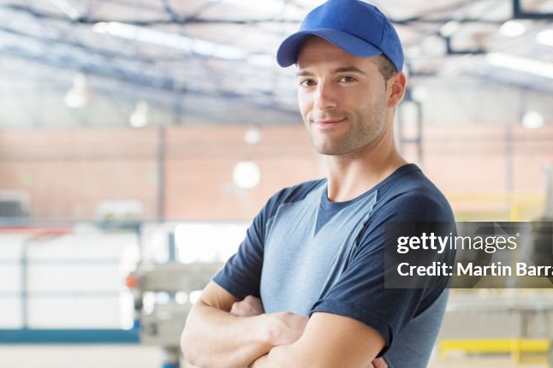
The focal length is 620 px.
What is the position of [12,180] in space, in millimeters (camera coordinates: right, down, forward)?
(-7743, -125, 18584)

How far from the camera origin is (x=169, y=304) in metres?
4.42

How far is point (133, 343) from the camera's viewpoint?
6372 millimetres

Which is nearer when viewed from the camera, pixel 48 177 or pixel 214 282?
pixel 214 282

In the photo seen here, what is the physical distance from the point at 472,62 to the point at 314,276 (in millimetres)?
9075

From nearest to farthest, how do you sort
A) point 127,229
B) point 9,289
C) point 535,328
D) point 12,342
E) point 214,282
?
point 214,282 → point 535,328 → point 12,342 → point 9,289 → point 127,229

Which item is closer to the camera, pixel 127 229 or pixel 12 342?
pixel 12 342

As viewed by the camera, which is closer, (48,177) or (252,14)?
(252,14)

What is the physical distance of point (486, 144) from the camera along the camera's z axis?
18.2 m

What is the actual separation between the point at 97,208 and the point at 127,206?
291 cm

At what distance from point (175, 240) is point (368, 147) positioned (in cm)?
578

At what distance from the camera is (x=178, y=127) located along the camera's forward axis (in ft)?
62.1

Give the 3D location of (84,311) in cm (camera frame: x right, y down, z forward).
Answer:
(-264, 175, 875)

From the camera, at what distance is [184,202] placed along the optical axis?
18871mm

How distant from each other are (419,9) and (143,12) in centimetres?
429

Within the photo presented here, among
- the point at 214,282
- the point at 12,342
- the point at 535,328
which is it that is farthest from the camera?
the point at 12,342

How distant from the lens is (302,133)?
18607 millimetres

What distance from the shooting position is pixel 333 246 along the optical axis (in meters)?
1.23

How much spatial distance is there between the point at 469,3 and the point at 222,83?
1012cm

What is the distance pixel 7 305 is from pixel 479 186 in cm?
1384

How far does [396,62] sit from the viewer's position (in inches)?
49.8

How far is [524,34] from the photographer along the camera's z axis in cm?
703

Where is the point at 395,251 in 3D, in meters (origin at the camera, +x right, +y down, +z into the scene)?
(0.21, 0.12, 1.10)
